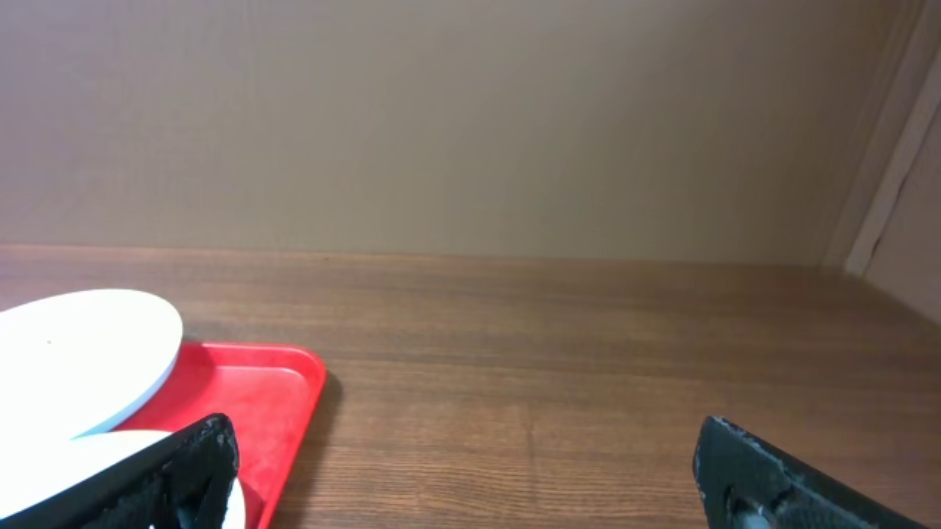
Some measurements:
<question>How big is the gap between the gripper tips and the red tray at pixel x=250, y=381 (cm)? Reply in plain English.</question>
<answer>My estimate: 34.2 centimetres.</answer>
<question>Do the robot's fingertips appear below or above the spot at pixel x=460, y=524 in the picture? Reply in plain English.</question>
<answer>The robot's fingertips appear above the spot at pixel x=460, y=524 in the picture.</answer>
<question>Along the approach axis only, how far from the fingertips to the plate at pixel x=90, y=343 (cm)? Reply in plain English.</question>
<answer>Something like 25.9 centimetres.</answer>
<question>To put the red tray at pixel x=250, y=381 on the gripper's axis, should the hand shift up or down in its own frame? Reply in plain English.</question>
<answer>Move down.</answer>
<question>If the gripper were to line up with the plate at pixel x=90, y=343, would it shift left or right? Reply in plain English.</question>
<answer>The plate at pixel x=90, y=343? left.</answer>
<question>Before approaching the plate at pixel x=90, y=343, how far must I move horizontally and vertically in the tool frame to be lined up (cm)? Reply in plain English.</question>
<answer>It's 31.8 centimetres to the left and 15.5 centimetres down in the gripper's frame.</answer>
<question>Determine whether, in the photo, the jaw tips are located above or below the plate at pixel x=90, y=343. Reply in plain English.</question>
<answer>The jaw tips appear below the plate at pixel x=90, y=343 in the photo.</answer>
